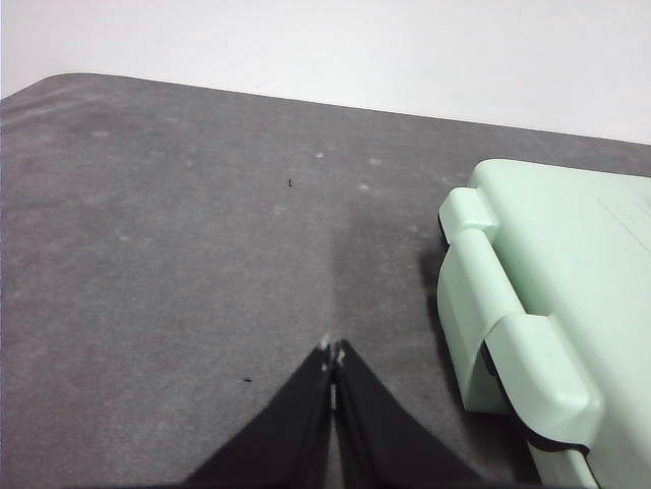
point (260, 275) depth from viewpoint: 33 cm
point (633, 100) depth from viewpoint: 70 cm
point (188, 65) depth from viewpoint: 66 cm
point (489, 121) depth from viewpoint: 71 cm
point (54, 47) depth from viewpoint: 64 cm
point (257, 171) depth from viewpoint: 47 cm
